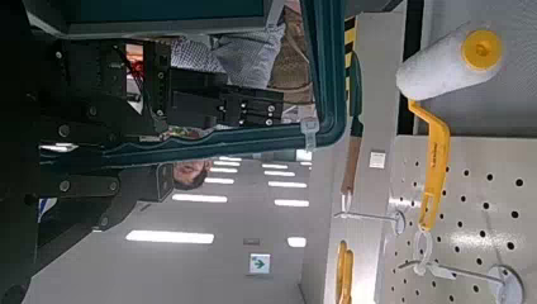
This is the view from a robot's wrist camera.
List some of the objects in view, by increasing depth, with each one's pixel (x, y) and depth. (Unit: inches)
- yellow paint roller: [470, 55]; 7.2 in
- yellow handle tool: [440, 134]; 9.0 in
- metal pegboard hook: [507, 286]; 9.7 in
- white pegboard: [486, 217]; 10.7 in
- ceiling light: [295, 242]; 126.7 in
- ceiling light: [150, 236]; 128.3 in
- ceiling light: [279, 202]; 144.5 in
- ceiling light: [198, 198]; 149.6 in
- ceiling light: [275, 184]; 154.3 in
- ceiling light: [227, 181]; 159.5 in

